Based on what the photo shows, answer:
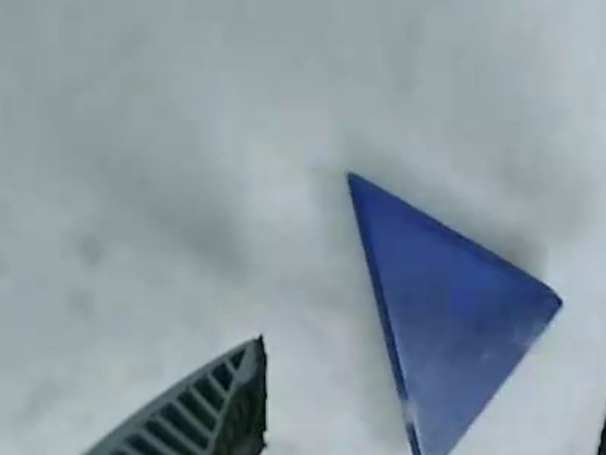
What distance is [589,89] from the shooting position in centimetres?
12.6

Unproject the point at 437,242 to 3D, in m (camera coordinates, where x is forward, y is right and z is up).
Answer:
(0.131, 0.026, -0.003)

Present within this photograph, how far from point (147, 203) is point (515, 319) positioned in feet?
0.247

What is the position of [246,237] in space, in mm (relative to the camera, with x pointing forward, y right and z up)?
(130, -11, -2)

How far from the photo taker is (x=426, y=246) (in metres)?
0.131

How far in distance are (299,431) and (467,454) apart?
0.123ft

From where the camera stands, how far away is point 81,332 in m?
0.134

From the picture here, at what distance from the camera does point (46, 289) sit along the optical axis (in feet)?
0.429

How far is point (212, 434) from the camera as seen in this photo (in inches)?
3.93

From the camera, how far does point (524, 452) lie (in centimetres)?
15.0

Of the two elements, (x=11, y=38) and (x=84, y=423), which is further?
(x=84, y=423)

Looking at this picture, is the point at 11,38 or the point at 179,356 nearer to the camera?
the point at 11,38

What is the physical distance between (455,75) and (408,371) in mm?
59

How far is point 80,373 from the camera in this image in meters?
0.137

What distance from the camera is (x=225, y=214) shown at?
128 millimetres

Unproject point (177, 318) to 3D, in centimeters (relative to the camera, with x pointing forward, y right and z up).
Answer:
(13.5, -2.5, -1.8)

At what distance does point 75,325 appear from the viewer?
13.3 cm

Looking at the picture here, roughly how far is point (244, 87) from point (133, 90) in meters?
0.019

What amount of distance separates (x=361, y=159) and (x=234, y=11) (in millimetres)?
34

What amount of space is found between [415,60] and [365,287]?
4.4cm
